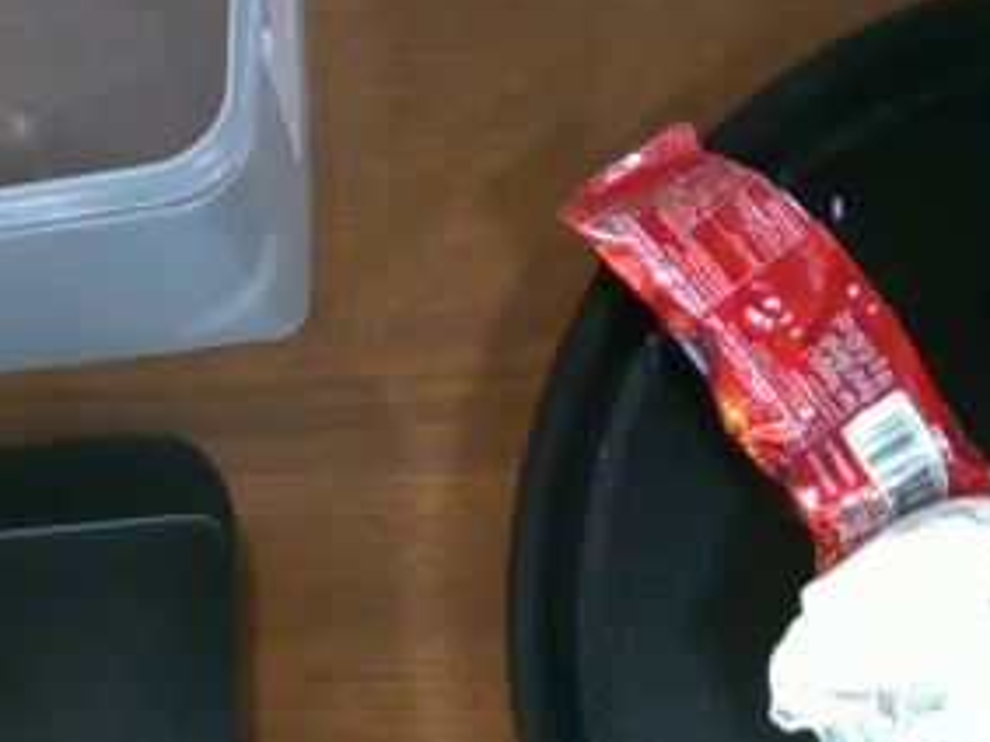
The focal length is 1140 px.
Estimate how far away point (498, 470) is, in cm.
30.0
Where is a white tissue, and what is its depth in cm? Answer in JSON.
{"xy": [953, 656], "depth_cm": 24.7}
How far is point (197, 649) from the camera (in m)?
0.29
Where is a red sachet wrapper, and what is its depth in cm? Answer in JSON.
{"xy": [725, 257], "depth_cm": 27.5}
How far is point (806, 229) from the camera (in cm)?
27.6
